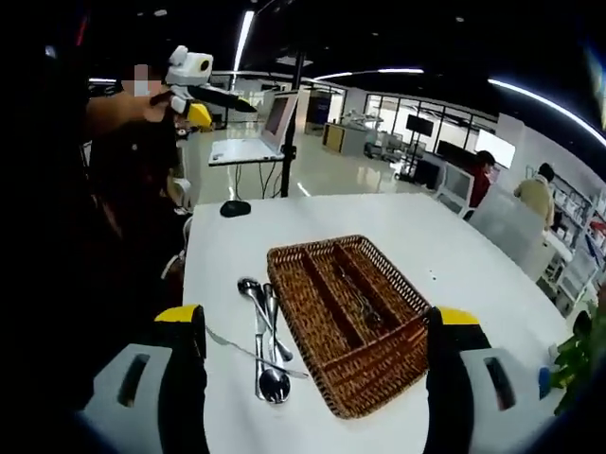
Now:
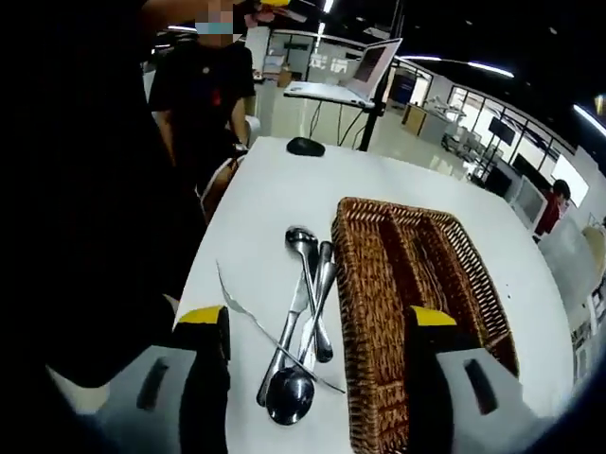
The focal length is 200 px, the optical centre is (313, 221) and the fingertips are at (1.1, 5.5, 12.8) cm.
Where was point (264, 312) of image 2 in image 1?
[241, 340]
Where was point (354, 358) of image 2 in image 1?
[305, 353]
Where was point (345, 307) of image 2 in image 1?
[289, 323]
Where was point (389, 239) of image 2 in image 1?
[310, 270]
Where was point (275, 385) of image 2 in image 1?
[263, 382]
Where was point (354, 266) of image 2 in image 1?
[286, 296]
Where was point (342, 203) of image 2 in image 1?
[269, 255]
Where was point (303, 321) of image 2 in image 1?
[267, 338]
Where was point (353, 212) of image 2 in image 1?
[280, 257]
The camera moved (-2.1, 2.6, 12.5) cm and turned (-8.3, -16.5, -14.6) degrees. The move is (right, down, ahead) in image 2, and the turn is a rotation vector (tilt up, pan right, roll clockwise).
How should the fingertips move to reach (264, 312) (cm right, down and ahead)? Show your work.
In image 1: (241, 340)
Lens distortion: too large to triangulate
Estimated depth ≈ 19.7 cm
Right of the camera ≈ -5.3 cm
Down from the camera ≈ 10.0 cm
From the fingertips = (right, down, depth) - fingertips = (-5.3, 10.0, 19.7) - (1.1, 5.5, 12.8) = (-6.4, 4.5, 6.9) cm
Between the fingers? no
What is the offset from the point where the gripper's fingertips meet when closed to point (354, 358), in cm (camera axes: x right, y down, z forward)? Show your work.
In image 1: (305, 353)
Lens distortion: noticeable, but triangulation still works here
Corrected for the turn = (305, 353) rotated by (8.3, 16.5, 14.6) degrees = (334, 317)
Disparity in y = 317 - 358 = -41 px
Pixels from centre = 317 - 221 = 96 px
Depth = (focal length · move down - pixels from centre · move ahead) / disparity = (200 · 2.6 - 96 · 12.5) / (-41) = (520 - 1200) / (-41) = -680 / (-41) = 16.6 cm
Right of the camera ≈ 4.2 cm
Down from the camera ≈ 14.1 cm
From the fingertips = (right, down, depth) - fingertips = (4.2, 14.1, 16.6) - (1.1, 5.5, 12.8) = (3.1, 8.6, 3.8) cm
Between the fingers? no
